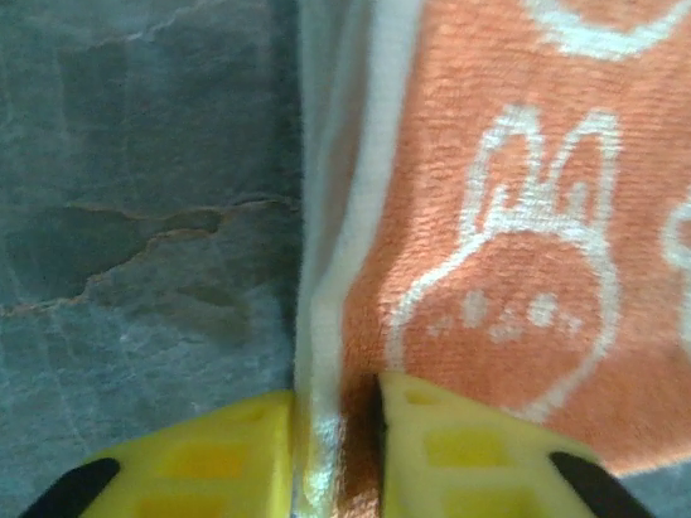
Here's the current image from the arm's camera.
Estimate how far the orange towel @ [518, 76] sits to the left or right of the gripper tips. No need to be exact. 0.03 m to the right
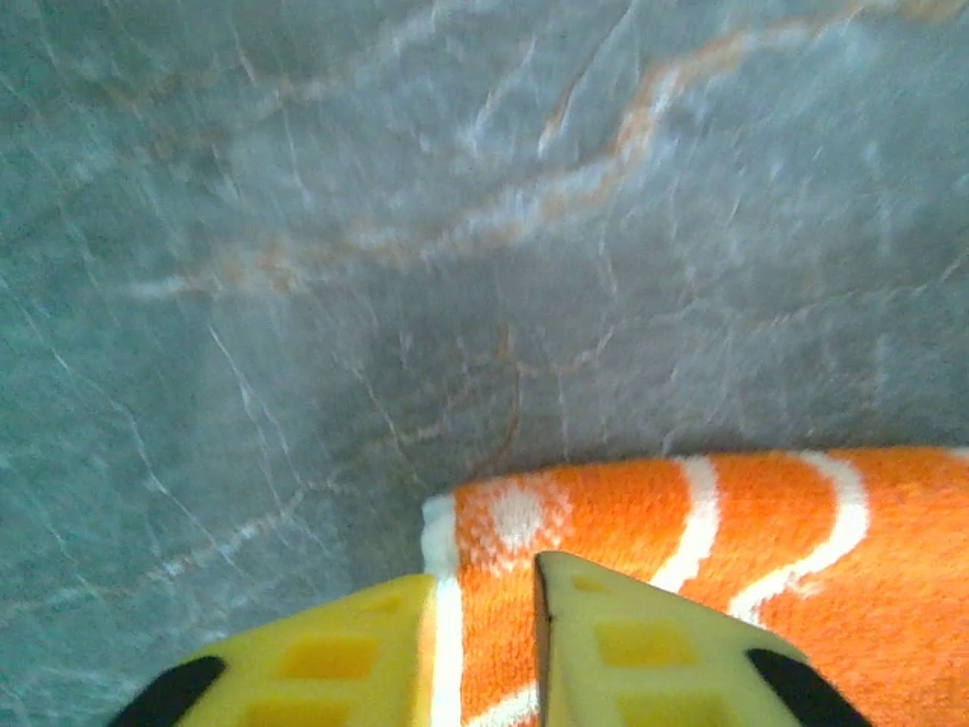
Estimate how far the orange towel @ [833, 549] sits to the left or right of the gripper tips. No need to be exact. 0.07 m to the right
